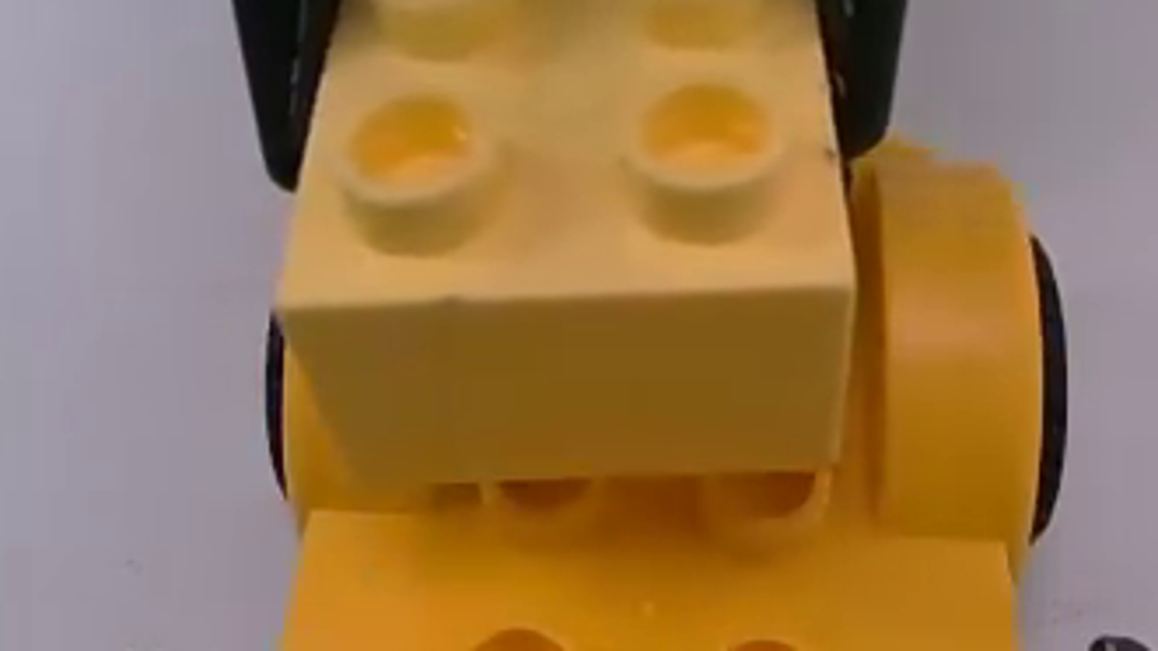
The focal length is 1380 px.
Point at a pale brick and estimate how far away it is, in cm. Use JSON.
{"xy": [568, 369], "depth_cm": 8.6}
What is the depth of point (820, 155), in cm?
8.7
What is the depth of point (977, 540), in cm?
10.1
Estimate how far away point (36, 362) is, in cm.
13.8
